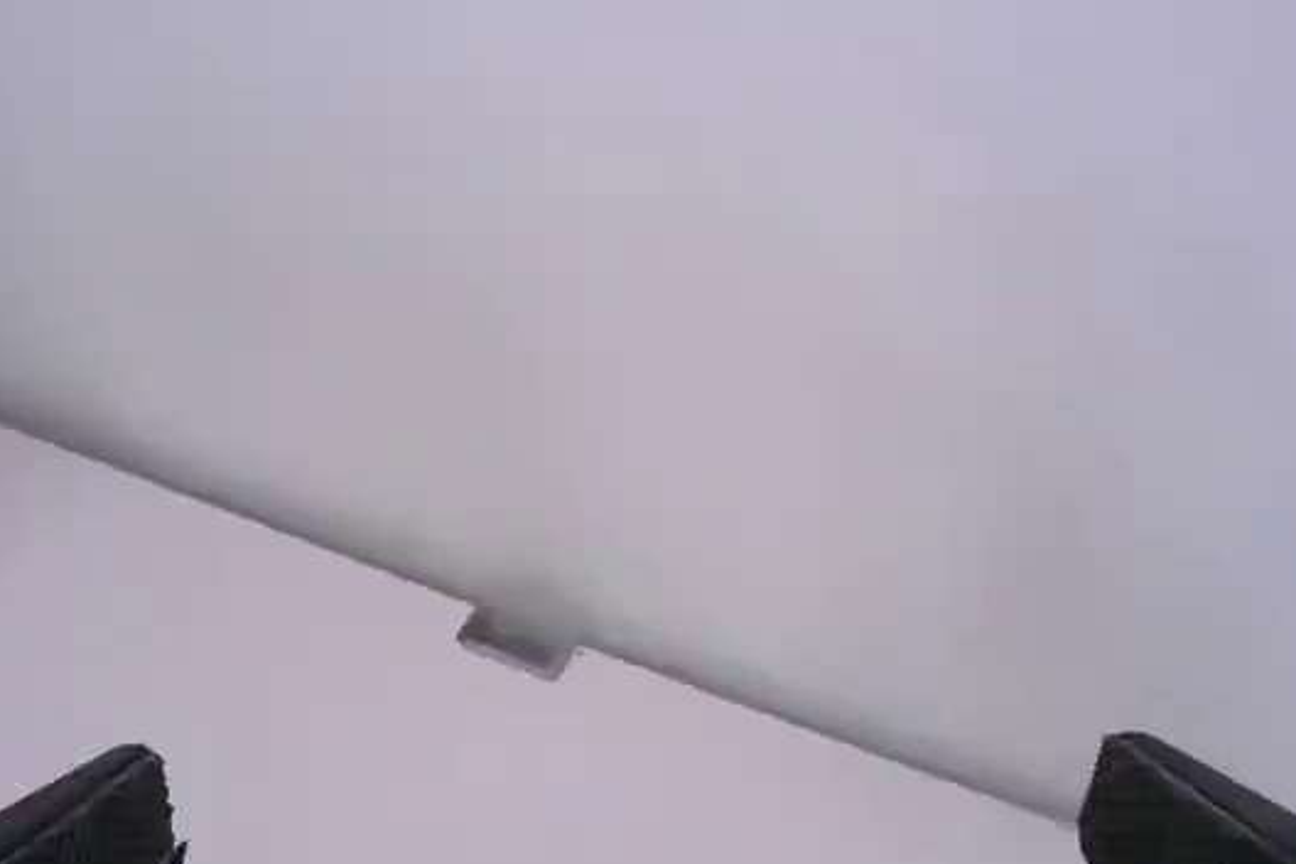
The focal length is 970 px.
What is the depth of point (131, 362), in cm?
60.6
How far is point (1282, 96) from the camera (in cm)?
31.7
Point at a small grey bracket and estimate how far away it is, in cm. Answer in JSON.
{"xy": [506, 644], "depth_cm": 56.0}
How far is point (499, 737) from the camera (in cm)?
50.5
